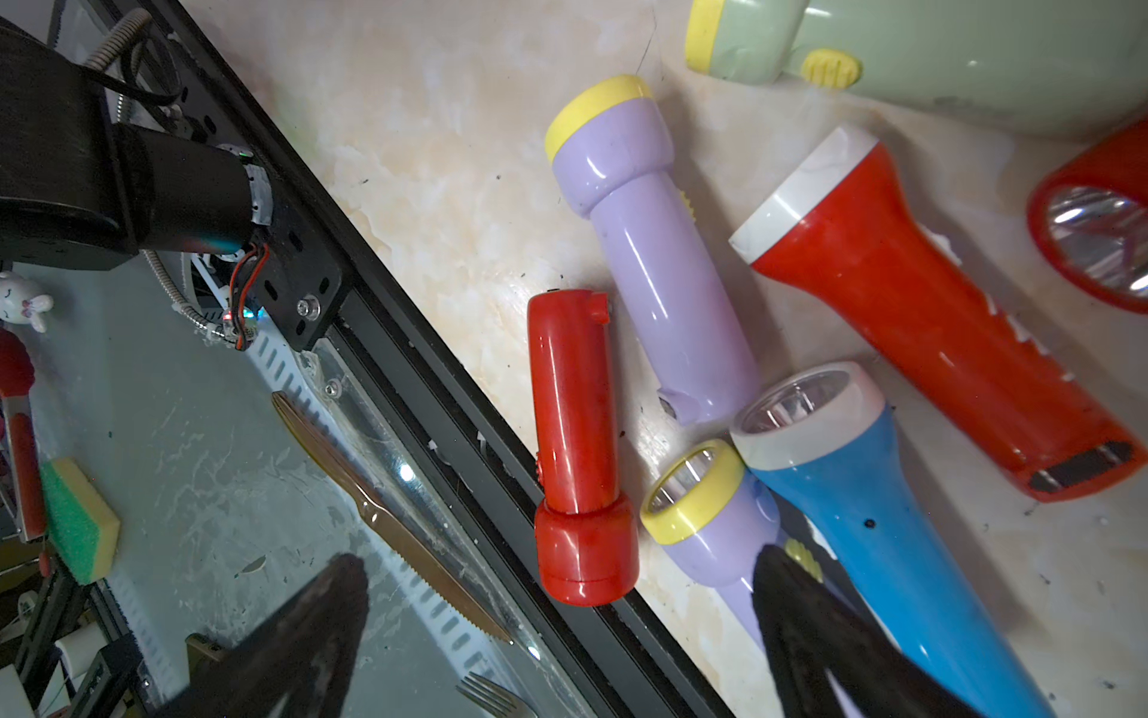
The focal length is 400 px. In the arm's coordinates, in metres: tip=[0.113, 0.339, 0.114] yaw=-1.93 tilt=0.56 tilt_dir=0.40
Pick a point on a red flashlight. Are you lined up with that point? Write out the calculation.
Red flashlight: pixel (583, 519)
Spot straight below the gripper: (649, 446)
Error right in the image ≈ -0.020 m
Error up in the image ≈ -0.021 m
Image right, in the arm's axes = (cos(yaw), sin(yaw)) = (cos(-1.93), sin(-1.93)) = (-0.352, -0.936)
Image up, in the arm's axes = (-sin(yaw), cos(yaw)) = (0.936, -0.352)
Move = error right × image right + error up × image up = -0.020 × (-0.352, -0.936) + (-0.021) × (0.936, -0.352) = (-0.013, 0.026) m
Goal = tip + move = (0.113, 0.339) + (-0.013, 0.026) = (0.100, 0.365) m
Distance to move = √((-0.013)² + 0.026²) = 0.029 m
Lined up (within 0.02 m)? 0.029 ≥ 0.02, so no
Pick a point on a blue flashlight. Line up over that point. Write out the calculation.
Blue flashlight: pixel (815, 435)
Spot straight below the gripper: (649, 446)
Error right in the image ≈ 0.058 m
Error up in the image ≈ 0.024 m
Image right, in the arm's axes = (cos(yaw), sin(yaw)) = (cos(-1.93), sin(-1.93)) = (-0.352, -0.936)
Image up, in the arm's axes = (-sin(yaw), cos(yaw)) = (0.936, -0.352)
Move = error right × image right + error up × image up = 0.058 × (-0.352, -0.936) + 0.024 × (0.936, -0.352) = (0.002, -0.063) m
Goal = tip + move = (0.113, 0.339) + (0.002, -0.063) = (0.115, 0.276) m
Distance to move = √(0.002² + (-0.063)²) = 0.063 m
Lined up before moving (within 0.02 m)? 0.063 ≥ 0.02, so no
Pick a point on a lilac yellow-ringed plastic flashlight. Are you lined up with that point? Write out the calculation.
Lilac yellow-ringed plastic flashlight: pixel (607, 138)
Spot straight below the gripper: (649, 446)
Error right in the image ≈ -0.007 m
Error up in the image ≈ 0.115 m
Image right, in the arm's axes = (cos(yaw), sin(yaw)) = (cos(-1.93), sin(-1.93)) = (-0.352, -0.936)
Image up, in the arm's axes = (-sin(yaw), cos(yaw)) = (0.936, -0.352)
Move = error right × image right + error up × image up = -0.007 × (-0.352, -0.936) + 0.115 × (0.936, -0.352) = (0.110, -0.034) m
Goal = tip + move = (0.113, 0.339) + (0.110, -0.034) = (0.223, 0.305) m
Distance to move = √(0.110² + (-0.034)²) = 0.115 m
Lined up (within 0.02 m)? 0.115 ≥ 0.02, so no
